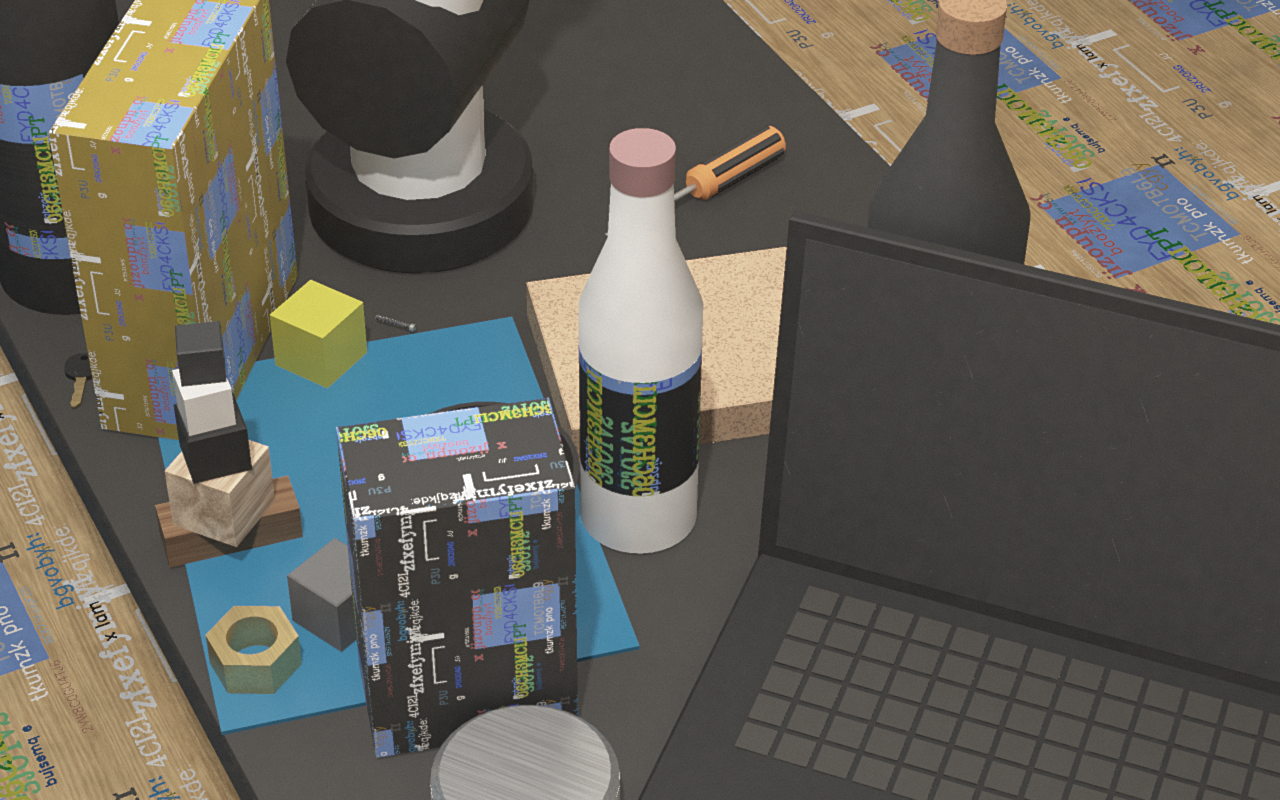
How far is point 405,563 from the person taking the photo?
110.8 centimetres

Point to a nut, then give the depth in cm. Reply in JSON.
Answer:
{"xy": [249, 633], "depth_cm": 123.4}

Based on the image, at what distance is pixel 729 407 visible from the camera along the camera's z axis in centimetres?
134.1

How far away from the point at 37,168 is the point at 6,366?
3.396ft

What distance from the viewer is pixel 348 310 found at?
137.5 cm

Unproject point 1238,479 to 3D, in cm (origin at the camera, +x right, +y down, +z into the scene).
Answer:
(27.0, 3.6, 115.0)

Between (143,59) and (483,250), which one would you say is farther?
(483,250)

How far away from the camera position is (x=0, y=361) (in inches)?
93.08

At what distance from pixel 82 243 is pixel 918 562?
0.444m

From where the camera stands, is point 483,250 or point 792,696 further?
point 483,250

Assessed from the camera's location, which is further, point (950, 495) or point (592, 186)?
point (592, 186)

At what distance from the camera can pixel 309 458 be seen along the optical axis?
52.76 inches

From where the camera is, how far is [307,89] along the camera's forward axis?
1405mm

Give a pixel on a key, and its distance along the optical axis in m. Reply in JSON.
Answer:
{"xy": [79, 374], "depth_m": 1.388}

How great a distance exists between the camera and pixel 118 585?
2.150 m

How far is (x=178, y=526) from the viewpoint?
127.2 centimetres

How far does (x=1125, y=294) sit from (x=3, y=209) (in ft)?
2.050

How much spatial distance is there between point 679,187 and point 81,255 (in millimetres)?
396

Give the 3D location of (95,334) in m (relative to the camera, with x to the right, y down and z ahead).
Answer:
(-0.280, -0.034, 1.310)
